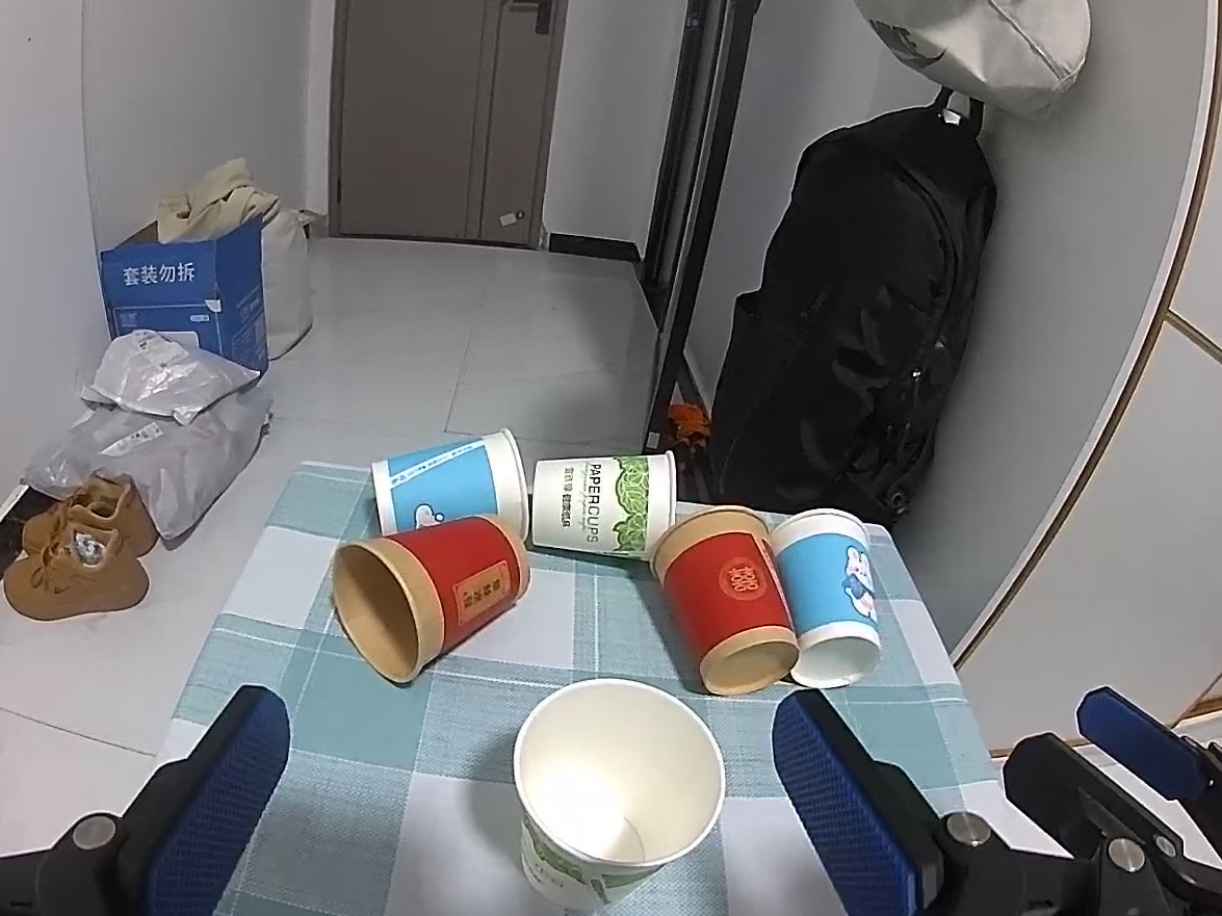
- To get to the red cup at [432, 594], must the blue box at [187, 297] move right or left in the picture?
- right
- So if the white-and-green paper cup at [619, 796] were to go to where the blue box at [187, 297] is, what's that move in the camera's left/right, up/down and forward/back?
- left by 700 millimetres / up by 557 millimetres / forward by 820 millimetres
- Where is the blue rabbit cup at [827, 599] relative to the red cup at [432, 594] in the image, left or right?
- right
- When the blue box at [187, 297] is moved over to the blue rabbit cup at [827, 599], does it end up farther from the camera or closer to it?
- closer
